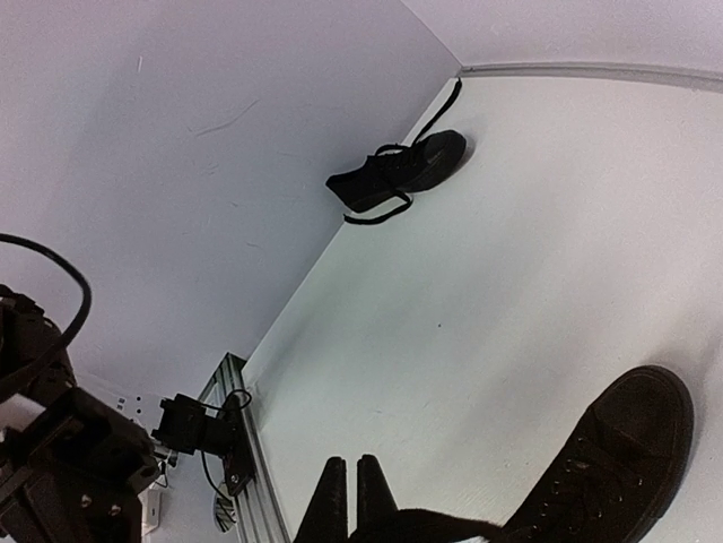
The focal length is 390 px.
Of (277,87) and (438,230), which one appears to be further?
(277,87)

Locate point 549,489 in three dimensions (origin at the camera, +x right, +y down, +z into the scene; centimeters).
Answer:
(12.9, 14.2, 20.6)

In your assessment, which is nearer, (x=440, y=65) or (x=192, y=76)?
(x=192, y=76)

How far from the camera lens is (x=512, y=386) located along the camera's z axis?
315 millimetres

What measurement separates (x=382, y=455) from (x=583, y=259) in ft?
0.927

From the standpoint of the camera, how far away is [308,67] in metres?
0.597

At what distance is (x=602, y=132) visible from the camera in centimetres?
35.0

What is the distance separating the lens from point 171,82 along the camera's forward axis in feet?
1.725

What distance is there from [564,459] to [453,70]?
71.2cm

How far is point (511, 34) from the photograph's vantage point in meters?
0.495

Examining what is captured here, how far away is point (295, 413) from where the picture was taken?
1.764ft

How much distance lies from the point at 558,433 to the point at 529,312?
0.118 metres

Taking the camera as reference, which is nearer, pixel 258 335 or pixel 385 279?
pixel 385 279

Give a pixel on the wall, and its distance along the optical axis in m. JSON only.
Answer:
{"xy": [170, 136], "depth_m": 0.559}

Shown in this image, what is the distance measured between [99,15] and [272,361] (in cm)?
66.2

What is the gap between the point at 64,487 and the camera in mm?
114

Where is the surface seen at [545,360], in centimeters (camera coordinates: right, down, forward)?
(16.5, 7.5, 30.1)

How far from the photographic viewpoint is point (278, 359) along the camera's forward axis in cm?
65.2
